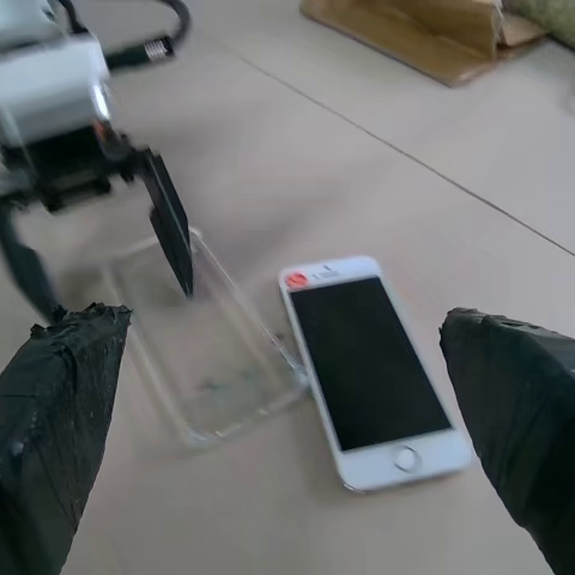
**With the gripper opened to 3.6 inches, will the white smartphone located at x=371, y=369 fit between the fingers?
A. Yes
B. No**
A.

